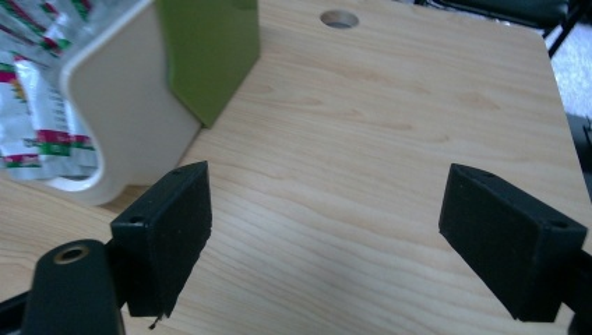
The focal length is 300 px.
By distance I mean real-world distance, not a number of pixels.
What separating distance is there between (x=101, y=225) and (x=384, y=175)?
0.671 feet

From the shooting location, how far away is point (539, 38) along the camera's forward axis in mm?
381

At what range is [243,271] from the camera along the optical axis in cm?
18.7

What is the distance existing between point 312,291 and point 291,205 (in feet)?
0.20

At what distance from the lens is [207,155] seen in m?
0.24

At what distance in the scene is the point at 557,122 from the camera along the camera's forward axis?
11.27 inches

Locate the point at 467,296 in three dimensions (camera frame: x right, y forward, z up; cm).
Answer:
(10.5, 18.4, -7.9)

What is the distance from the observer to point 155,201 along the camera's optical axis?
0.238 feet

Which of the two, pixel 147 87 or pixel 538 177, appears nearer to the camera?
pixel 147 87

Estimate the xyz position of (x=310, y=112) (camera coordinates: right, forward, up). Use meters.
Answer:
(0.014, 0.277, 0.050)

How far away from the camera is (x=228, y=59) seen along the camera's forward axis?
0.839ft

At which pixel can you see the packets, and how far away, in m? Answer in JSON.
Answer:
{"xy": [32, 84], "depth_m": 0.158}

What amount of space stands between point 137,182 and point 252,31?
18.0 cm

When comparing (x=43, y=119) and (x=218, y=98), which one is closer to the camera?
(x=43, y=119)

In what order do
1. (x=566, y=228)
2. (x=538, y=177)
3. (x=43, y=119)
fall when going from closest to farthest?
(x=566, y=228)
(x=43, y=119)
(x=538, y=177)

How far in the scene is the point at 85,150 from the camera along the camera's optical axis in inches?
6.31

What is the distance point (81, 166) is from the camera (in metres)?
0.16

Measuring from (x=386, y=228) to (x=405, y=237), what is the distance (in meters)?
0.01

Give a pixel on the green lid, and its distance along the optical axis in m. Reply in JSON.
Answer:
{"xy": [210, 48], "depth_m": 0.223}
